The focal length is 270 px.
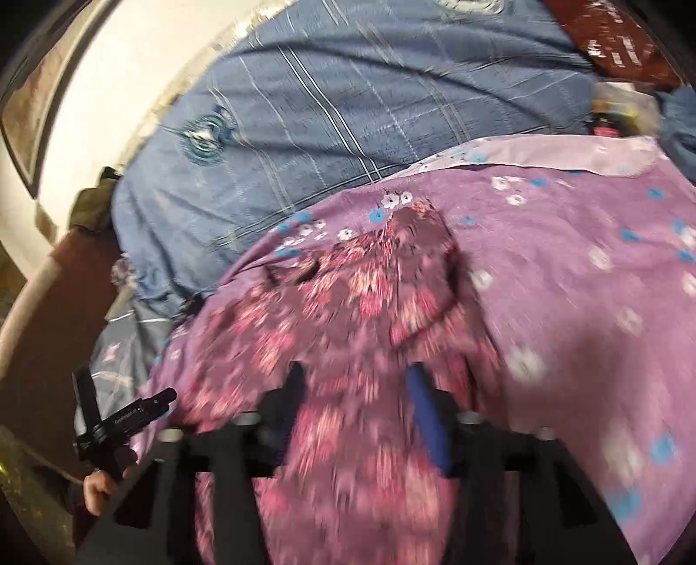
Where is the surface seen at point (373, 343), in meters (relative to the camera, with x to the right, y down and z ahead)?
(0.017, 0.038, 0.219)

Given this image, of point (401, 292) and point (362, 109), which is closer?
point (401, 292)

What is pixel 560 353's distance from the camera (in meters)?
0.130

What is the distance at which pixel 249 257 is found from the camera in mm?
462

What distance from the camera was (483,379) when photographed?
14.9 cm

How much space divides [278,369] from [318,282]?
0.117 metres

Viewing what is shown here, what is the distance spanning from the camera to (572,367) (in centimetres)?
12.0

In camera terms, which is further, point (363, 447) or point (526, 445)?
point (363, 447)

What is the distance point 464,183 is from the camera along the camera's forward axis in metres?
0.283

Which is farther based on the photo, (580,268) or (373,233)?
(373,233)

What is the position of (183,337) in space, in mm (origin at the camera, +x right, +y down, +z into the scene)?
(-360, 86, 483)

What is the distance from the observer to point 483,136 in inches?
11.77

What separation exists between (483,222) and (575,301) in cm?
13.5

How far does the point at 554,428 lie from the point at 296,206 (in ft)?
1.452

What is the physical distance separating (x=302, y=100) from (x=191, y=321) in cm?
50.5

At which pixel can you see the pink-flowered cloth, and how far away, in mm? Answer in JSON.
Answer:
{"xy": [348, 304], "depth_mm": 271}

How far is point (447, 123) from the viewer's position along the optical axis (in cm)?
30.3

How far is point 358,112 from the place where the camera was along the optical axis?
1.075 feet
